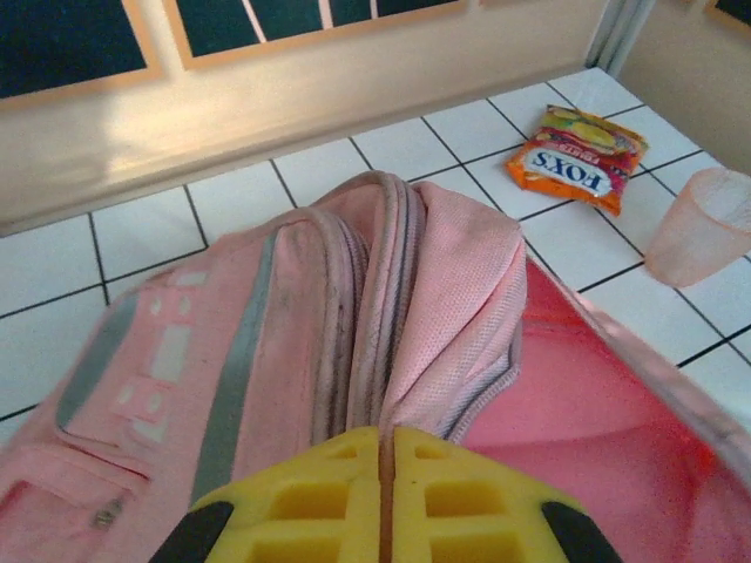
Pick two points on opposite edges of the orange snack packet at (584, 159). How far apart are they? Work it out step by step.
Actual size ≈ 11.8 cm
Edges: (526, 141), (630, 174)
Apparent size = √((630 − 526)² + (174 − 141)²) = 109 px
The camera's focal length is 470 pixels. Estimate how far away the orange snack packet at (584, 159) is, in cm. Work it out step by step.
Distance = focal length × actual size ÷ apparent size = 470 × 11.8 ÷ 109 = 50.9 cm
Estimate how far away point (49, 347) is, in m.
0.397
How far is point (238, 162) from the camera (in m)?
0.531
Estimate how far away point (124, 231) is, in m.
0.470
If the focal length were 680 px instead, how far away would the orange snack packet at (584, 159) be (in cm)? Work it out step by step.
Distance = focal length × actual size ÷ apparent size = 680 × 11.8 ÷ 109 = 73.6 cm
